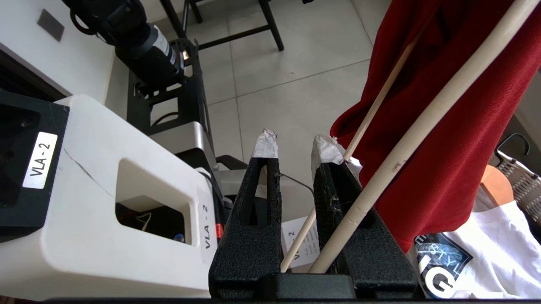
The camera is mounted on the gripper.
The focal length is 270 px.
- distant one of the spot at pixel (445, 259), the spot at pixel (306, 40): the spot at pixel (306, 40)
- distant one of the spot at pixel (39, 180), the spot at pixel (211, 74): the spot at pixel (211, 74)
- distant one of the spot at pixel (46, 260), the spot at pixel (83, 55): the spot at pixel (83, 55)
